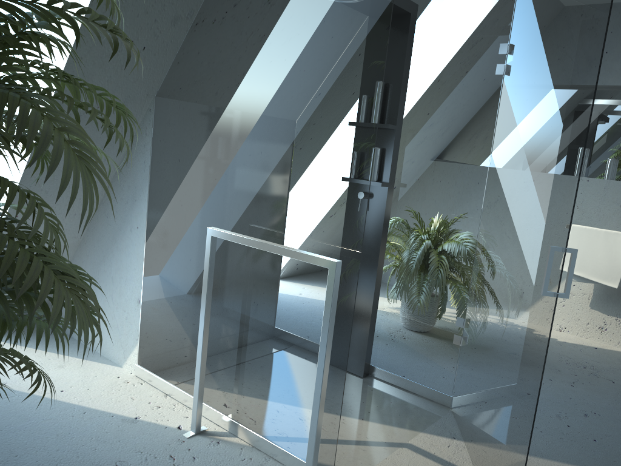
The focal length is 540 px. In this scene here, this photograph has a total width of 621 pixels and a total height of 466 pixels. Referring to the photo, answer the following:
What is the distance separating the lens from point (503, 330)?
2033mm

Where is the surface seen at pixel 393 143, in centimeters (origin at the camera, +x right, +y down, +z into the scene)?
(43, -46, 277)

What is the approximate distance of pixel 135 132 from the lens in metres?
2.58

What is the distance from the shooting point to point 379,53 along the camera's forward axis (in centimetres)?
172

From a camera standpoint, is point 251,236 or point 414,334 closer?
point 251,236

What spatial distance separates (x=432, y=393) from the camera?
2.77 m

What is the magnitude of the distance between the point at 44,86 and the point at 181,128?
565 millimetres

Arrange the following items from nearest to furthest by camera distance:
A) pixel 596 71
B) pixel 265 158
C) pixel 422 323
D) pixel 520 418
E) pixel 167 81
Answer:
pixel 596 71, pixel 520 418, pixel 265 158, pixel 167 81, pixel 422 323

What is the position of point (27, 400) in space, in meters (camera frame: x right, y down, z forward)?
(-1.23, 0.72, 2.33)

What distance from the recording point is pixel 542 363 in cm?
163

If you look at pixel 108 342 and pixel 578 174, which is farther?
pixel 108 342

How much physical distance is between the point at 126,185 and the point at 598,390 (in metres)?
2.89

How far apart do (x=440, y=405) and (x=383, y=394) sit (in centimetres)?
29

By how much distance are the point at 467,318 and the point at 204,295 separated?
4.18ft

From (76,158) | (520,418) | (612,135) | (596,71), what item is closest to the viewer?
(76,158)

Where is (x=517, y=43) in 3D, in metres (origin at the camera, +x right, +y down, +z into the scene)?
(0.89, -0.81, 2.31)

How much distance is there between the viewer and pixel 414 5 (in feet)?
8.80

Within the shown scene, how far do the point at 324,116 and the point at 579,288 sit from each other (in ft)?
10.5

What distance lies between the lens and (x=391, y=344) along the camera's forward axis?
2910mm

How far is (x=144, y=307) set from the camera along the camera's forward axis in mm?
2605

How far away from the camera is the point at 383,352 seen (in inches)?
116

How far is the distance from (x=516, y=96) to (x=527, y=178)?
45cm
